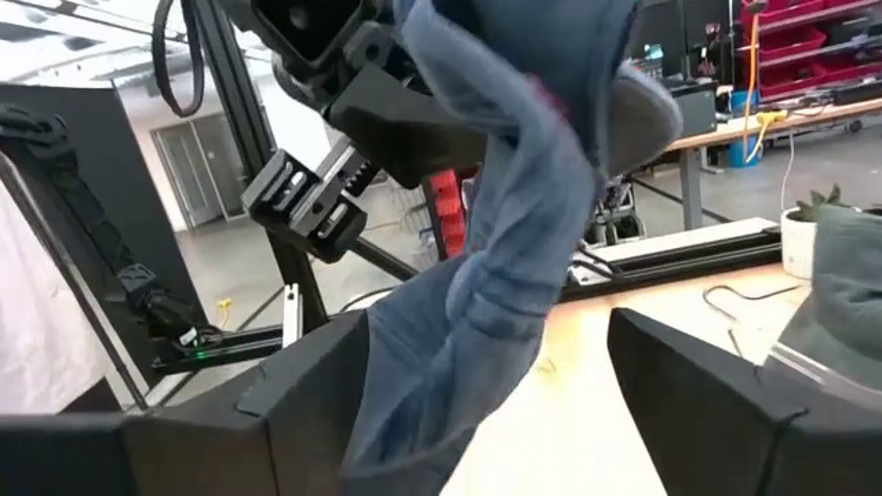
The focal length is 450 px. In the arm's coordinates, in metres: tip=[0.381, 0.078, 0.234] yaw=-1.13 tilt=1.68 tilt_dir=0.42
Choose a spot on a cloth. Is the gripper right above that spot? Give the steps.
Cloth: at (546, 139)
Going straight down, the gripper lands at: (492, 351)
Gap right in the image ≈ 0.024 m
Gap up in the image ≈ 0.005 m
Image right, in the arm's axes = (cos(yaw), sin(yaw)) = (cos(-1.13), sin(-1.13)) = (0.427, -0.904)
Image up, in the arm's axes = (-sin(yaw), cos(yaw)) = (0.904, 0.427)
Move = gap right × image right + gap up × image up = 0.024 × (0.427, -0.904) + 0.005 × (0.904, 0.427) = (0.015, -0.020) m
New position = tip + move = (0.381, 0.078) + (0.015, -0.020) = (0.396, 0.058) m
Distance to move = √(0.015² + (-0.020)²) = 0.025 m
Lined up (within 0.02 m)? 0.025 ≥ 0.02, so no
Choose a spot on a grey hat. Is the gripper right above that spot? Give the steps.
Grey hat: at (834, 328)
Going straight down, the gripper lands at: (492, 351)
Gap right in the image ≈ 0.237 m
Gap up in the image ≈ 0.193 m
Image right, in the arm's axes = (cos(yaw), sin(yaw)) = (cos(-1.13), sin(-1.13)) = (0.427, -0.904)
Image up, in the arm's axes = (-sin(yaw), cos(yaw)) = (0.904, 0.427)
Move = gap right × image right + gap up × image up = 0.237 × (0.427, -0.904) + 0.193 × (0.904, 0.427) = (0.276, -0.132) m
New position = tip + move = (0.381, 0.078) + (0.276, -0.132) = (0.657, -0.054) m
Distance to move = √(0.276² + (-0.132)²) = 0.306 m
Lined up (within 0.02 m)? 0.306 ≥ 0.02, so no
